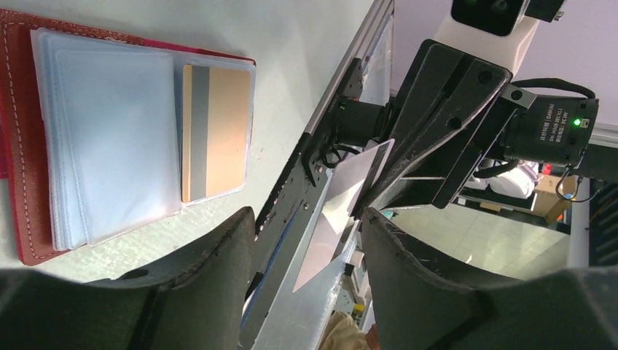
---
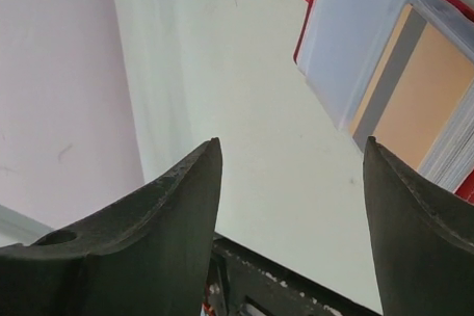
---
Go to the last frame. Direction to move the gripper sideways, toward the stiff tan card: right.
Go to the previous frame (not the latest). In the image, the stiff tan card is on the left.
